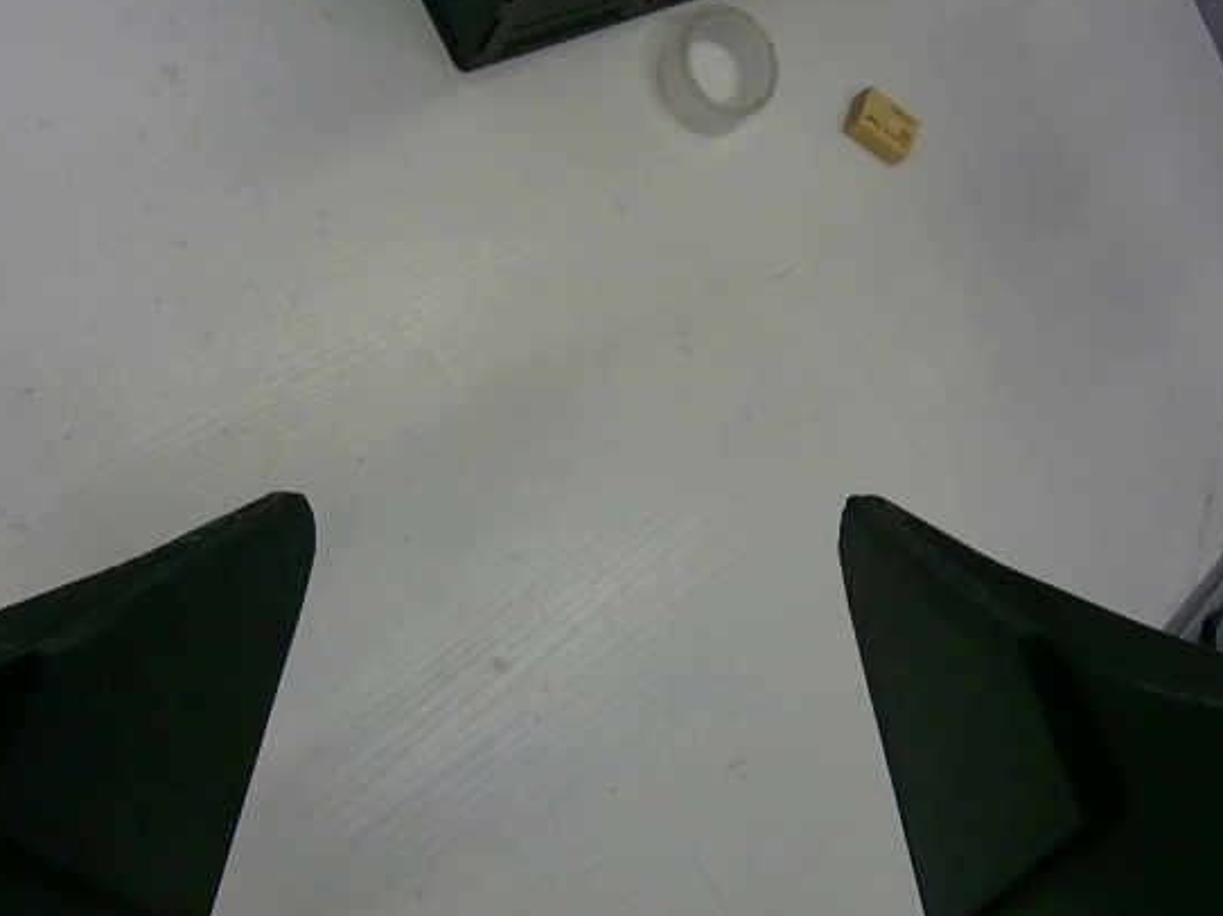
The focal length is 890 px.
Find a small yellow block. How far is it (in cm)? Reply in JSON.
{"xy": [876, 122], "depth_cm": 40.8}
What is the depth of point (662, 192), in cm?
36.6
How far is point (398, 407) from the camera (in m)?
0.309
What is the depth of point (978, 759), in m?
0.095
